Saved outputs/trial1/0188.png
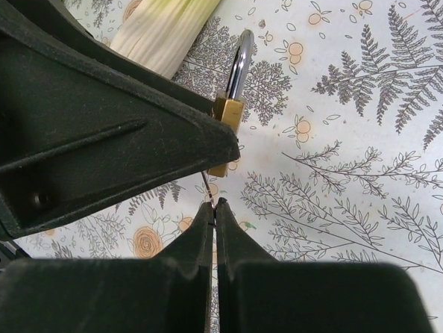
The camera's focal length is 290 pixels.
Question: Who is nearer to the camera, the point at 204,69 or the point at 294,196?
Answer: point at 294,196

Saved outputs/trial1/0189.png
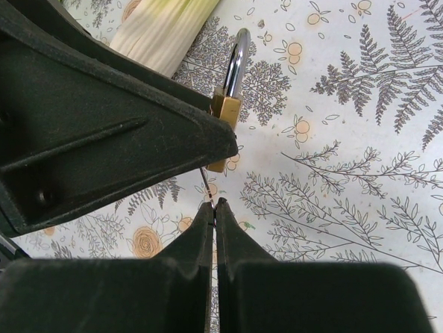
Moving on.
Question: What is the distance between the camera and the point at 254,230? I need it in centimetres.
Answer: 24.0

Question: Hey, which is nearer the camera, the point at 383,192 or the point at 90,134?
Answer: point at 90,134

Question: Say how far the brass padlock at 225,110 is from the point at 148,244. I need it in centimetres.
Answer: 22.2

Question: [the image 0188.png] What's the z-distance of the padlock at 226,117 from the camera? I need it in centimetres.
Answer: 11.0

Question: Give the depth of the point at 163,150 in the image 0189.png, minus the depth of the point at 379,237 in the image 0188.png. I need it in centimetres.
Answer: -8.6

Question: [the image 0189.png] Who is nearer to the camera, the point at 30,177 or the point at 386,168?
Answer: point at 30,177

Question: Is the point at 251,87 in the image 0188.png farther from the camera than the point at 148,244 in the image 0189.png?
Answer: no

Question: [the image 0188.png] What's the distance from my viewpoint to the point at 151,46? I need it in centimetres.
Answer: 24.8

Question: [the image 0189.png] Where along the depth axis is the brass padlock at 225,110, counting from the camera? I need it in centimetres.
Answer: 11.3

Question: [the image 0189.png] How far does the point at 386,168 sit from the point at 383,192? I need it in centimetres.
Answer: 1.6

